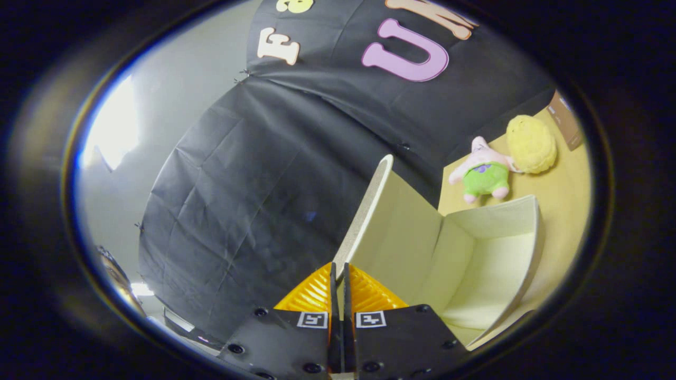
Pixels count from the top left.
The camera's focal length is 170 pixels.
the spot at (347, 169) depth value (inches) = 30.2
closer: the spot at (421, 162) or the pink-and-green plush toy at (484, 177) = pink-and-green plush toy at (484, 177)
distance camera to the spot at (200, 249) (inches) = 22.0
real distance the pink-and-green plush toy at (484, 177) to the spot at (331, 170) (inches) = 23.2
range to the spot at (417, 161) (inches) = 32.0
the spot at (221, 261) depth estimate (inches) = 22.8
